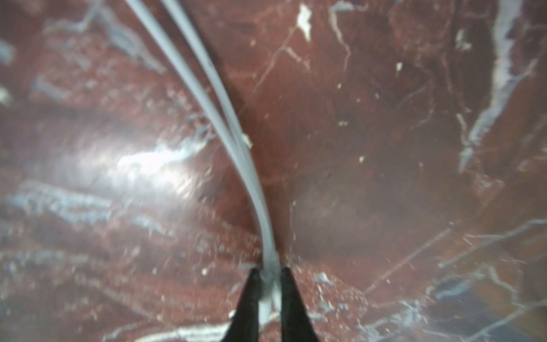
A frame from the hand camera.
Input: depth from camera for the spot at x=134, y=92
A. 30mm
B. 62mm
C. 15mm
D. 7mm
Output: B
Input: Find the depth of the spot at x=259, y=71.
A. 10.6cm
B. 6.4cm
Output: B
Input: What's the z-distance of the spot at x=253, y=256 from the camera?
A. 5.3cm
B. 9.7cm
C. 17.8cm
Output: B
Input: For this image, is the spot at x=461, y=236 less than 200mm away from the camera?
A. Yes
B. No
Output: A
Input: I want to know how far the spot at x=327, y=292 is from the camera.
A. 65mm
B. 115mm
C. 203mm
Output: B
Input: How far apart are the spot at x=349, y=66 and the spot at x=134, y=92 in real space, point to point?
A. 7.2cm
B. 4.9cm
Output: A
